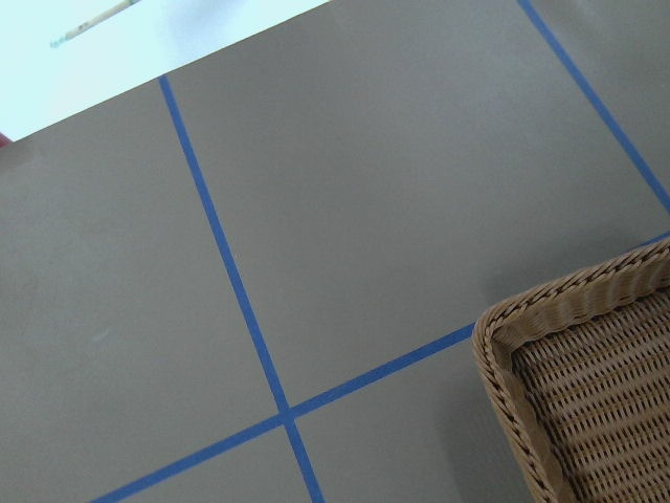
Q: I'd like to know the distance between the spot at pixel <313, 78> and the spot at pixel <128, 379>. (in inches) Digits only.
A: 14.6
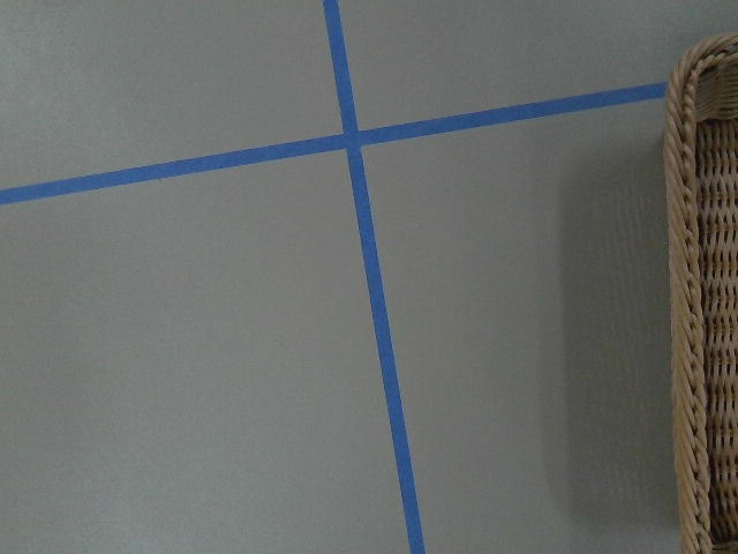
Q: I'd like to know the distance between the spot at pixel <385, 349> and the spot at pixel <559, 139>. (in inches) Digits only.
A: 7.3
